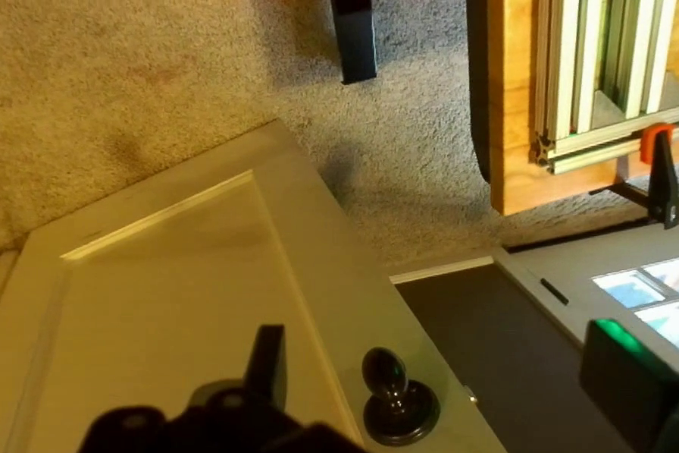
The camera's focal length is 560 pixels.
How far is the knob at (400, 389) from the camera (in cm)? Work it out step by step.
True size ~ 7.9 cm
Edges: (399, 359), (402, 444)
Size in the image = sqrt((402 - 399)**2 + (444 - 359)**2) = 85 px
Depth = focal length * true size / size in the image = 560 * 7.9 / 85 = 52.0 cm
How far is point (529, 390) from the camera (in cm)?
110.5
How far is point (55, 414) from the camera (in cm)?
75.5
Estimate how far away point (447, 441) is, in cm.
51.1
